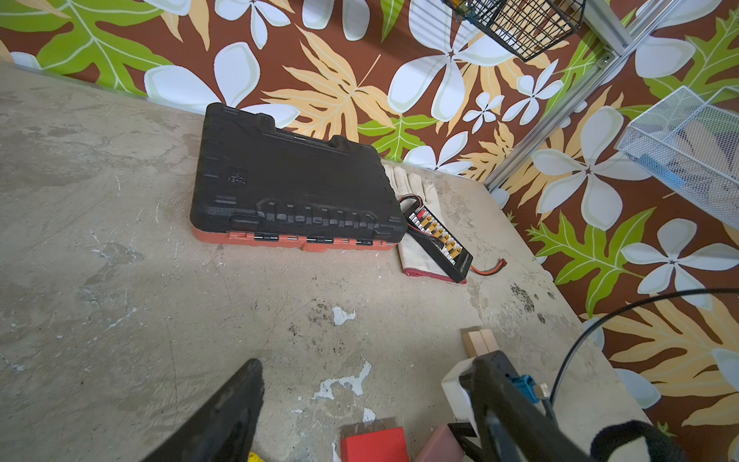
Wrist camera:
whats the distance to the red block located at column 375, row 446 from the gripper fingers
roughly 189 mm

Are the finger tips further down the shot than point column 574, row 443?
no

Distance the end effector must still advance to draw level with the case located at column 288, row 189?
roughly 234 mm

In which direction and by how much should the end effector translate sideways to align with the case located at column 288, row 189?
90 mm to the left

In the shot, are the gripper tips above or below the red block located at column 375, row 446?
above

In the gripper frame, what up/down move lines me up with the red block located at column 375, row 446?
178 mm down

